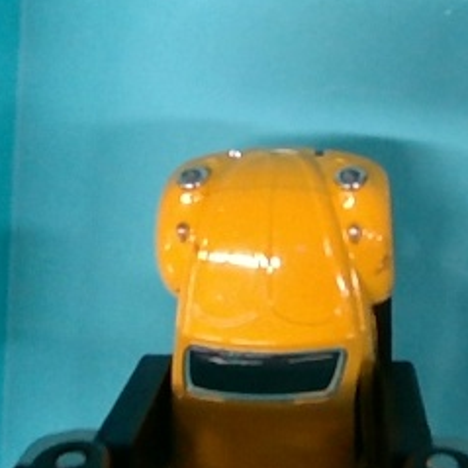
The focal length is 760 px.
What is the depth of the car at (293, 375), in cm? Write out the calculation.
Actual size ≈ 3.6 cm
Edge pixels: (171, 375), (373, 375)
Size in pixels = 373 - 171 = 202 px
Distance = focal length × actual size / size in pixels = 760 × 3.6 / 202 = 13.5 cm
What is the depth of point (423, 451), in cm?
12.2
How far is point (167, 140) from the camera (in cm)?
20.4
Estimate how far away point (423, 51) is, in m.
0.186
